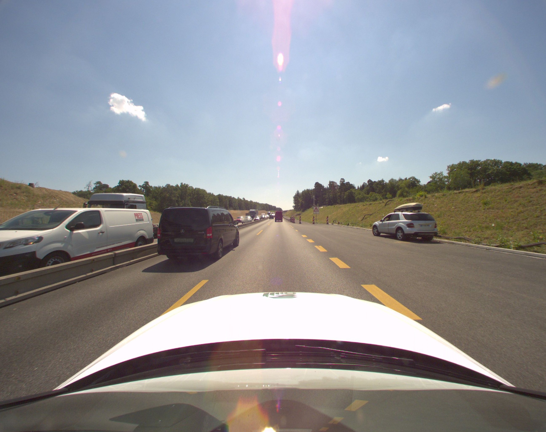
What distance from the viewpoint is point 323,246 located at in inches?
403

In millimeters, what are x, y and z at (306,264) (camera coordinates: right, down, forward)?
(917, 1523, 6379)

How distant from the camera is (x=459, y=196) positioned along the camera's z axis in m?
16.8

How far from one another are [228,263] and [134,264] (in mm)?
3104

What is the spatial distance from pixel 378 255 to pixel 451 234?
28.1ft

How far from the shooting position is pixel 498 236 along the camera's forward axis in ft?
30.4

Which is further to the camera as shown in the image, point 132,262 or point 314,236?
point 314,236

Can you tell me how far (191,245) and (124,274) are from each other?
75.3 inches

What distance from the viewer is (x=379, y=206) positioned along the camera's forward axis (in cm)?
2932

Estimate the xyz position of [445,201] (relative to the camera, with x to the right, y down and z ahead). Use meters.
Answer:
(14.36, -1.10, 17.35)

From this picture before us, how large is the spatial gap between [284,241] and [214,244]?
583cm

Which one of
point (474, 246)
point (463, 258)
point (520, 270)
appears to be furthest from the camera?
point (474, 246)

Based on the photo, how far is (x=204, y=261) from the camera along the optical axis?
6799 millimetres

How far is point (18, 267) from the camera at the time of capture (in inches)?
206

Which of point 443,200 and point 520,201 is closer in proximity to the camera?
point 520,201

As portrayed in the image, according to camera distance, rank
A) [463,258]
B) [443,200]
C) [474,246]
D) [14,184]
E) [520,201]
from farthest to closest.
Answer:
[14,184]
[443,200]
[520,201]
[474,246]
[463,258]

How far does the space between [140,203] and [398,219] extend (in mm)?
16381

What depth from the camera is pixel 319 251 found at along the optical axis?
8584 mm

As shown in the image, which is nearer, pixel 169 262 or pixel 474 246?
pixel 169 262

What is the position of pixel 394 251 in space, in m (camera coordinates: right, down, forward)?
(4.94, 1.52, 8.59)

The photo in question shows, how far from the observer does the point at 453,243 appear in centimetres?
1104

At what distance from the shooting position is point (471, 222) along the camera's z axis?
1270 centimetres

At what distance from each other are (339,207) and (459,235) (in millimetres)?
37313
